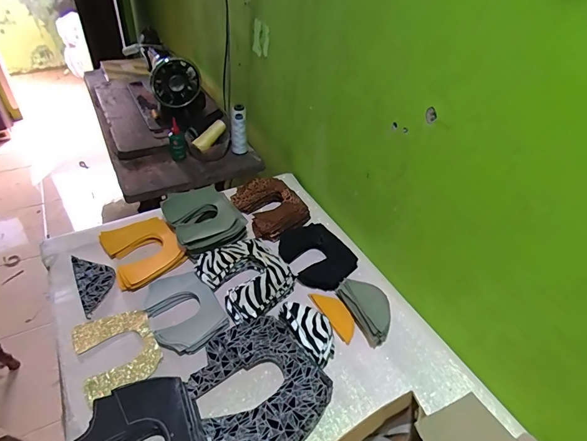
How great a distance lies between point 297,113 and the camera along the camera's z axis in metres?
0.89

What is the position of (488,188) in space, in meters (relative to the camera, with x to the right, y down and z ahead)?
(0.265, -0.044, 0.529)

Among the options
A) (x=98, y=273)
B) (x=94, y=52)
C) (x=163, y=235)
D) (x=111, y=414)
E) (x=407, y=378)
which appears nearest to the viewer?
(x=111, y=414)

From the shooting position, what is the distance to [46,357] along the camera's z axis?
127.5cm

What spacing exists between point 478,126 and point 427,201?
0.496 ft

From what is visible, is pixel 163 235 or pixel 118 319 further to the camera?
pixel 163 235

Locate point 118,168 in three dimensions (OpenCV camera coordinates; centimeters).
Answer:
(-46.3, -13.8, 93.8)

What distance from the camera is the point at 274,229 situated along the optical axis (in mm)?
804

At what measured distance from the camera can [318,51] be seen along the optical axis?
76.4cm

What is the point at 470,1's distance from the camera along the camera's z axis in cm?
46.2

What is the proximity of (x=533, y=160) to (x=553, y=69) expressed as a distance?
0.11 metres

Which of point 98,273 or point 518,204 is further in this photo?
point 98,273

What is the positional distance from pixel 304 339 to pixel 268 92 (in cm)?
68.9

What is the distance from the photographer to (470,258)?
0.59 metres

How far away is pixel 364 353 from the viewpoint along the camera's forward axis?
2.083ft

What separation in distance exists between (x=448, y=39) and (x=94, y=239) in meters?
0.74

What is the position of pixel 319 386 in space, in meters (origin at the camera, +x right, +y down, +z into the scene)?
(0.037, 0.249, 0.556)

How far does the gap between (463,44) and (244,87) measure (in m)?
0.73

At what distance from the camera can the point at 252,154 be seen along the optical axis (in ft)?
3.44

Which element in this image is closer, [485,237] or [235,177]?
[485,237]

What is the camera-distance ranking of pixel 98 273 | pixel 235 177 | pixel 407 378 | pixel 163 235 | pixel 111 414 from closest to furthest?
1. pixel 111 414
2. pixel 407 378
3. pixel 98 273
4. pixel 163 235
5. pixel 235 177

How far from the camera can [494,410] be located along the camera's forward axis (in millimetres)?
584

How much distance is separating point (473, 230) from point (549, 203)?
0.11 meters
